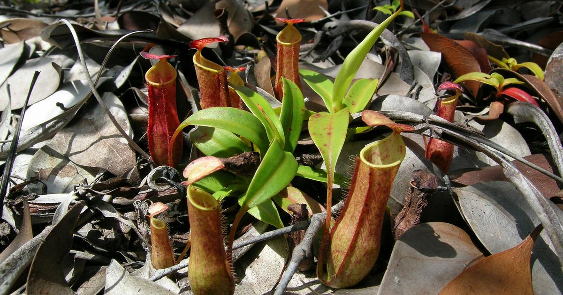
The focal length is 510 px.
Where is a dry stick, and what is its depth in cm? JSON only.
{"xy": [253, 240], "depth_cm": 25.3}
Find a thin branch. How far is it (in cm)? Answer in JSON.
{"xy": [99, 97], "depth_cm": 30.0}
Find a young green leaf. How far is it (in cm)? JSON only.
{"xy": [329, 144], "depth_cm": 26.3}
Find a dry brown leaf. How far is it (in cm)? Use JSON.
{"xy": [524, 168], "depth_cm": 29.9}
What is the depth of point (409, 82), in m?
0.371
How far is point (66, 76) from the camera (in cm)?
38.1
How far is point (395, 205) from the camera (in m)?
0.283
